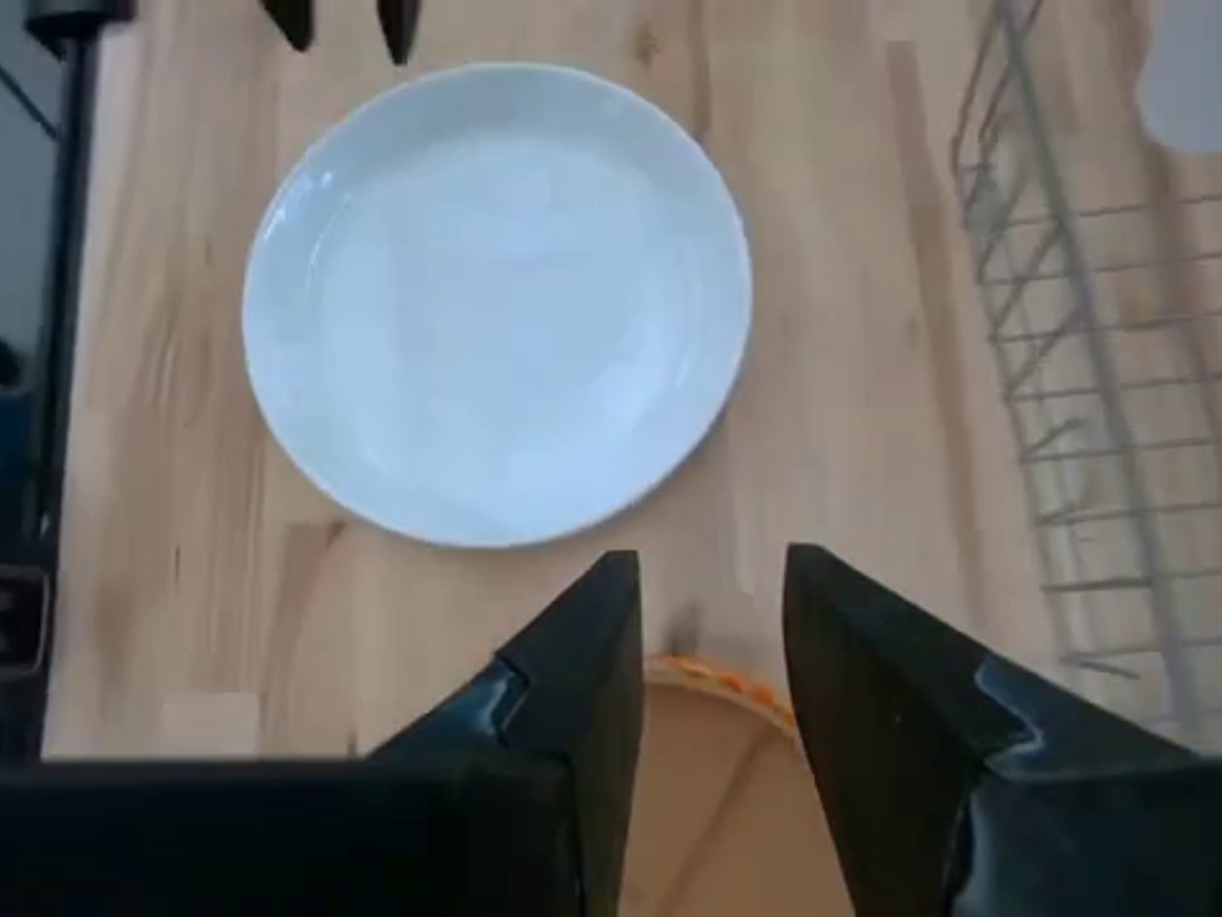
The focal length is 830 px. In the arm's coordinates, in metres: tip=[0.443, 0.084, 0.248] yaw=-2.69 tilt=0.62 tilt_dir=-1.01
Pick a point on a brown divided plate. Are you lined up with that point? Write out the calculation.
Brown divided plate: pixel (729, 852)
Spot straight below the gripper: (699, 647)
Gap right in the image ≈ 0.010 m
Gap up in the image ≈ -0.080 m
Image right, in the arm's axes = (cos(yaw), sin(yaw)) = (cos(-2.69), sin(-2.69)) = (-0.900, -0.436)
Image up, in the arm's axes = (-sin(yaw), cos(yaw)) = (0.436, -0.900)
Move = gap right · image right + gap up · image up = 0.010 · (-0.900, -0.436) + (-0.080) · (0.436, -0.900) = (-0.044, 0.068) m
New position = tip + move = (0.443, 0.084) + (-0.044, 0.068) = (0.399, 0.152) m
Distance to move = √((-0.044)² + 0.068²) = 0.081 m
Lined up (within 0.02 m)? 0.081 ≥ 0.02, so no
